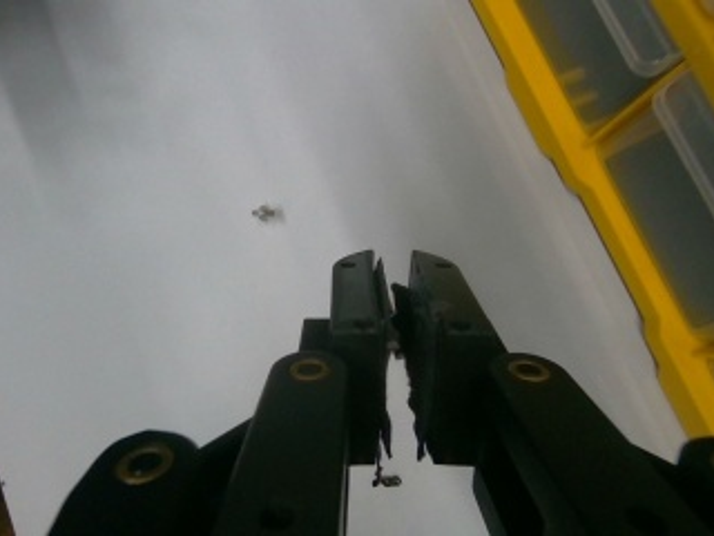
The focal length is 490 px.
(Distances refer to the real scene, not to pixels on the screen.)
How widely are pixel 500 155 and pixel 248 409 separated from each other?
8.19 inches

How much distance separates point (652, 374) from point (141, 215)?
1.005 ft

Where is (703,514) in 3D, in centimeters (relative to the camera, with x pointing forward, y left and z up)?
(5.5, -3.9, -2.8)

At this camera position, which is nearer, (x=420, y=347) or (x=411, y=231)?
(x=420, y=347)

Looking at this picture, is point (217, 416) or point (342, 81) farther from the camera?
point (342, 81)

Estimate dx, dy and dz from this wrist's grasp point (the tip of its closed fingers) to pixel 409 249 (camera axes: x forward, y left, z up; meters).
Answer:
(0.170, -0.025, 0.017)

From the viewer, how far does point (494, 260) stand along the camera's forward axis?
0.283 m

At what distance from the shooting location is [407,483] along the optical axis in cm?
26.5

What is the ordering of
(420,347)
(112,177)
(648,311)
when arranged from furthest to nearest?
1. (112,177)
2. (648,311)
3. (420,347)

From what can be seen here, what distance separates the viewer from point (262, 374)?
0.890 feet

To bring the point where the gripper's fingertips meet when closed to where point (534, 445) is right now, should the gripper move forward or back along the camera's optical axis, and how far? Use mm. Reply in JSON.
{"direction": "back", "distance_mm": 55}

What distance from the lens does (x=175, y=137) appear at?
0.945 ft

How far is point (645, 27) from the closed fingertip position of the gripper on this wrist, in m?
0.166

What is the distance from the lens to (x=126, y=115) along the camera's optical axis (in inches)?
11.37

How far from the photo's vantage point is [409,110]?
11.59 inches

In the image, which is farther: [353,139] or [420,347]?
[353,139]

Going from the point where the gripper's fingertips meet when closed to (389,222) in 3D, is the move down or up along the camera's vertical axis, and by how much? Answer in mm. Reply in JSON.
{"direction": "up", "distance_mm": 33}

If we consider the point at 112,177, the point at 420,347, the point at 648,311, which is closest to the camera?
the point at 420,347

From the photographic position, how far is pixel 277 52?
297 mm

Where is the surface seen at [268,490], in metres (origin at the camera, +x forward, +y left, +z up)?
(0.050, 0.009, -0.023)

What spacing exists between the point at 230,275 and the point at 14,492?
0.164 m

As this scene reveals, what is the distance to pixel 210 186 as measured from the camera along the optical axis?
284 mm

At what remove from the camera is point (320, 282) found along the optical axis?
279 mm

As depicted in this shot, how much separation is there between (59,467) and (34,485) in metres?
0.016

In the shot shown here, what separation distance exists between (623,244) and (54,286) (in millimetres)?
317

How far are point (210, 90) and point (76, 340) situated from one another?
0.167m

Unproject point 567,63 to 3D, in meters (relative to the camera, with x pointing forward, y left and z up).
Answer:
(0.256, -0.110, 0.107)
